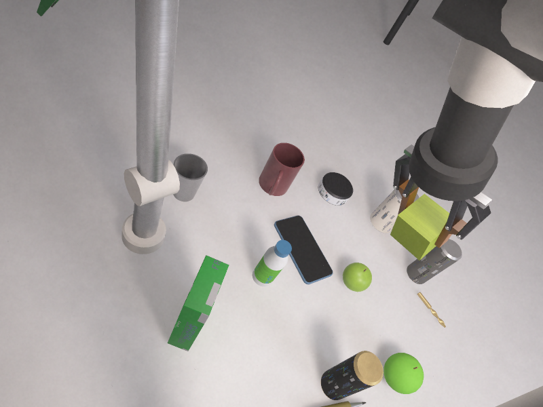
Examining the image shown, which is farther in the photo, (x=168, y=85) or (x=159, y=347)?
(x=159, y=347)

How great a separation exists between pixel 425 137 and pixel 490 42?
0.139 m

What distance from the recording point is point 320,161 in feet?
3.531

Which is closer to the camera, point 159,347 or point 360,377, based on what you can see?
point 360,377

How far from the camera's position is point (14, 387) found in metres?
0.579

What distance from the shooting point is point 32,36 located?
99.0cm

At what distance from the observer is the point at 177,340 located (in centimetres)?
65.7

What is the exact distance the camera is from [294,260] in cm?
85.7

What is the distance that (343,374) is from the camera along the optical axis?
0.658 m

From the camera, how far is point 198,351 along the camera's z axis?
0.692 m

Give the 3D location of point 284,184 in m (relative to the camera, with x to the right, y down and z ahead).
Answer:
(0.029, -0.045, 0.918)

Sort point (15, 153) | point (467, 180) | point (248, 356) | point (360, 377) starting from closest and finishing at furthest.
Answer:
point (467, 180) < point (360, 377) < point (248, 356) < point (15, 153)

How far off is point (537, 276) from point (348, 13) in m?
1.215

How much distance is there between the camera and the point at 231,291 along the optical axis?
2.547 feet

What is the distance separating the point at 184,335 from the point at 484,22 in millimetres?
569

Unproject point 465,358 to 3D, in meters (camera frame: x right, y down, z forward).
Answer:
(0.424, 0.338, 0.867)

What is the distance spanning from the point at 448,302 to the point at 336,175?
1.324 feet
